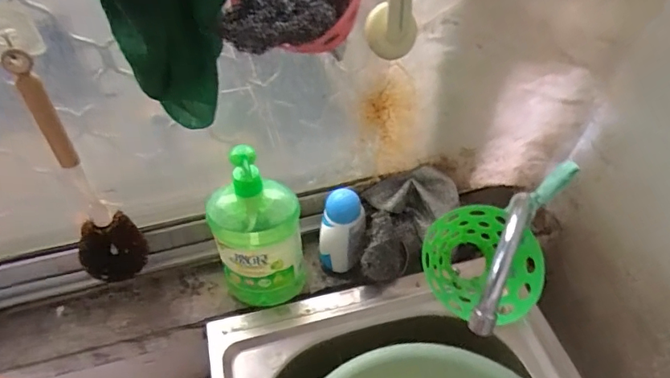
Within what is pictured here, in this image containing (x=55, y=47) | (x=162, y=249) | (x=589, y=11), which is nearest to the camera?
(x=589, y=11)

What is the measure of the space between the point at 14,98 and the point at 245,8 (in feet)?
1.446

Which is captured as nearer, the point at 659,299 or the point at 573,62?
the point at 573,62

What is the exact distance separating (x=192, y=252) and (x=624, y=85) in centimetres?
65.3

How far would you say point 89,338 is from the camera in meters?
0.683

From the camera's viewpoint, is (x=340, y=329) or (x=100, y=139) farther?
(x=100, y=139)

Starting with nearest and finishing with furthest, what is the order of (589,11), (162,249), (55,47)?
(589,11), (55,47), (162,249)

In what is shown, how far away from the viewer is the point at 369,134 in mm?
695

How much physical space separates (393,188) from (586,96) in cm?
30.5

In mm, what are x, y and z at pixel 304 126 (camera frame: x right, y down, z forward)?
(-53, -107, 818)

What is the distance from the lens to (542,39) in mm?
580

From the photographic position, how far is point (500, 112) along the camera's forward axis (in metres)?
0.684

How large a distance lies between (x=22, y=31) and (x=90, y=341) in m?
0.431

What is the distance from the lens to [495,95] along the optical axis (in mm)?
655

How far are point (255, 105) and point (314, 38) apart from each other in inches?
15.32

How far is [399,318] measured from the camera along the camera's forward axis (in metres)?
0.684

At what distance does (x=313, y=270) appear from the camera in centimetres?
76.0

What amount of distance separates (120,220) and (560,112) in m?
0.638

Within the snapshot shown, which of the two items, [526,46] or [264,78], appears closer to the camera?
[526,46]

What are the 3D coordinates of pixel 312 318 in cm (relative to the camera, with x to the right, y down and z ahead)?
(-3.3, 18.4, 67.7)

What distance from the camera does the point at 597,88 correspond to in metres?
0.628

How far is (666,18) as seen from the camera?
0.532m

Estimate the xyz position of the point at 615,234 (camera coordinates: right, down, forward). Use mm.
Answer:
(429, 69, 722)
